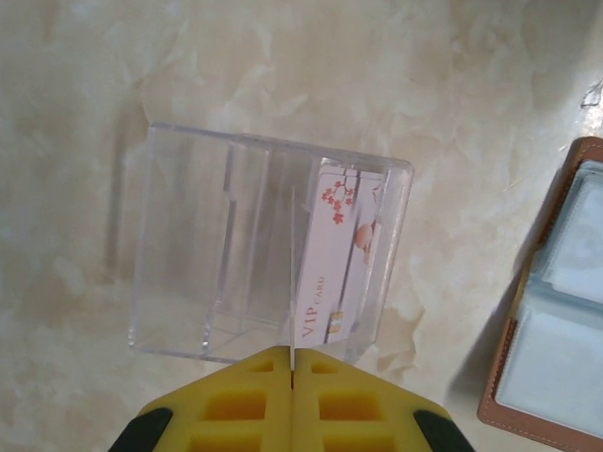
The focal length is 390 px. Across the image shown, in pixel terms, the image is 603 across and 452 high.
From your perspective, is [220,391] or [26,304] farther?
[26,304]

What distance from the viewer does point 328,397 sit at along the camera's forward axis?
71 millimetres

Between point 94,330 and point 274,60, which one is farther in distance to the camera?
point 94,330

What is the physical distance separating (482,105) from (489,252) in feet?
0.255

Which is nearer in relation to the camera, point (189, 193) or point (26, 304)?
point (189, 193)

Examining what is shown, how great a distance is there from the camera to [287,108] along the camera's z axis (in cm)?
21.1

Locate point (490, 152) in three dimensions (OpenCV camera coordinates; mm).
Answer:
(98, -38, 204)

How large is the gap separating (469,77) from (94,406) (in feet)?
1.004

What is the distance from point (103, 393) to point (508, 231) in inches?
10.62

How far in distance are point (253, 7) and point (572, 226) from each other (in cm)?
19.7

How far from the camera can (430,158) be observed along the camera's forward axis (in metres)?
0.208

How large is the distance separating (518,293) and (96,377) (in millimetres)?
264

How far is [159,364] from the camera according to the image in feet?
0.807

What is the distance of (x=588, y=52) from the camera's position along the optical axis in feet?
0.629

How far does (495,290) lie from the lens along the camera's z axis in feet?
0.708

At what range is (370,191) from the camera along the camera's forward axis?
19.3 cm

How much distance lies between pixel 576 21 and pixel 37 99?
0.293 metres

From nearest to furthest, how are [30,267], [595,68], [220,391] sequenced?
[220,391]
[595,68]
[30,267]

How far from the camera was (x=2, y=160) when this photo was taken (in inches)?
9.20

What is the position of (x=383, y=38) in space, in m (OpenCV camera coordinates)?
(0.042, -0.097, 0.200)

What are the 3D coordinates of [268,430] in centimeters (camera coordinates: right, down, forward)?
(-0.5, 3.1, 5.8)

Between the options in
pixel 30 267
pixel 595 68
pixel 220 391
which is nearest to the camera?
pixel 220 391

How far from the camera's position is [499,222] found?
20.9cm
